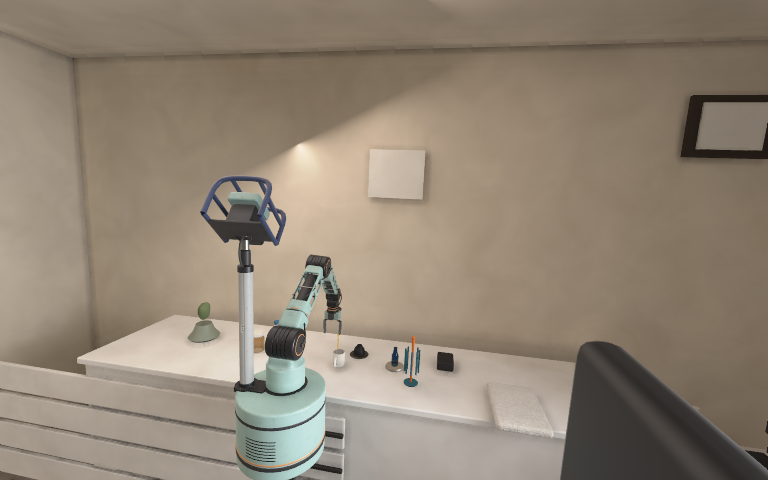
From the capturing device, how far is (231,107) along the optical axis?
88.58 inches

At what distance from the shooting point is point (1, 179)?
2070 mm

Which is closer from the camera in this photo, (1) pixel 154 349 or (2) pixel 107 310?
(1) pixel 154 349

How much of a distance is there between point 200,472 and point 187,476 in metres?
0.086

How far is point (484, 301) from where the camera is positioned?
2.124 metres

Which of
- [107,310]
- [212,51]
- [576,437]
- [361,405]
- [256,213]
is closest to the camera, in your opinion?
[576,437]

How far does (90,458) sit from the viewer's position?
182.0 centimetres

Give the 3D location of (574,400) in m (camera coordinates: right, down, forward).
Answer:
(0.204, 0.172, 0.354)

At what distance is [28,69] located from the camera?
7.103ft

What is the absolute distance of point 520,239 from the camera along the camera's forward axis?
2.037m

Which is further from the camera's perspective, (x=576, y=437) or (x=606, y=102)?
(x=606, y=102)

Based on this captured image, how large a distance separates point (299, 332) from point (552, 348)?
1.638m

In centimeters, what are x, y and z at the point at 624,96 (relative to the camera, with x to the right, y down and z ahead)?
(134.1, -80.0, 184.5)

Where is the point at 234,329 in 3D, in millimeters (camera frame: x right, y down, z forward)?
(-985, 589, 2179)

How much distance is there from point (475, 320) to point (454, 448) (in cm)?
84.3

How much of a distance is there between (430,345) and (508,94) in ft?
5.204

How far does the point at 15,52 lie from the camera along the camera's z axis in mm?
2095

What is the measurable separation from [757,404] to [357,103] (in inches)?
117.19

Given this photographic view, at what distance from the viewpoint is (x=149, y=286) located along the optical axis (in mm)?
2550

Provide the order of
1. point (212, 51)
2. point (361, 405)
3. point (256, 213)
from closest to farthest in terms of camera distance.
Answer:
point (256, 213) → point (361, 405) → point (212, 51)

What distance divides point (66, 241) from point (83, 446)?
1472mm

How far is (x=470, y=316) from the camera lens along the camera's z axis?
2.152 meters
